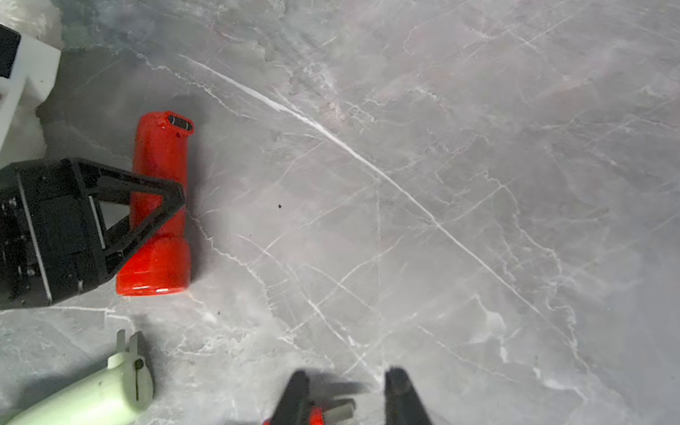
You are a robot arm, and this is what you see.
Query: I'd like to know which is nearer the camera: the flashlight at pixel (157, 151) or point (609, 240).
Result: Point (609, 240).
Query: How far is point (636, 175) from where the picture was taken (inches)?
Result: About 10 inches.
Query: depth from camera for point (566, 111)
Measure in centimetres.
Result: About 26 centimetres.
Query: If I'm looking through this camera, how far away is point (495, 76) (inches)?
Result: About 11 inches.
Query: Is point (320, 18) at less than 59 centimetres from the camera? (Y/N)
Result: Y.
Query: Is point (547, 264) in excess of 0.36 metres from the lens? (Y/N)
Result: N.
